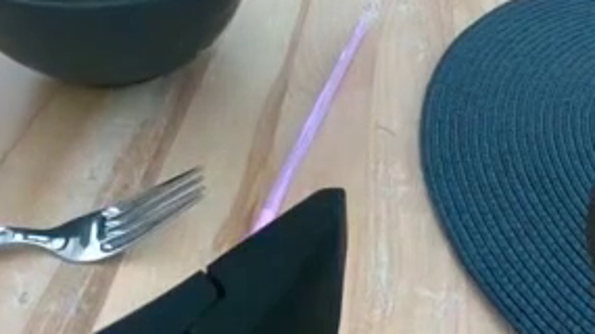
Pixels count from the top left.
Operator: what is distance of the surface at (353, 126) to the camera
Reply in plain English.
Robot: The surface at (353, 126) sits about 13.7 inches away.
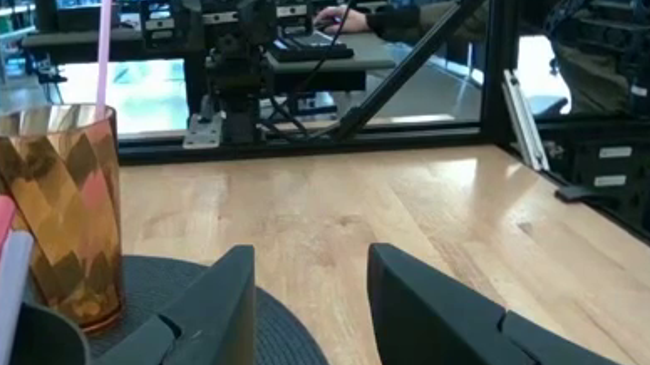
Operator: what is distance of the surface at (94, 322) to the camera
Reply in plain English.
Robot: The surface at (94, 322) sits about 15.0 inches away.
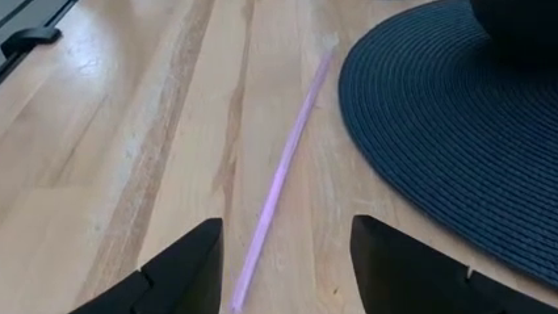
Operator: what is distance of the surface at (112, 79) to the camera
Reply in plain English.
Robot: The surface at (112, 79) sits about 14.6 inches away.
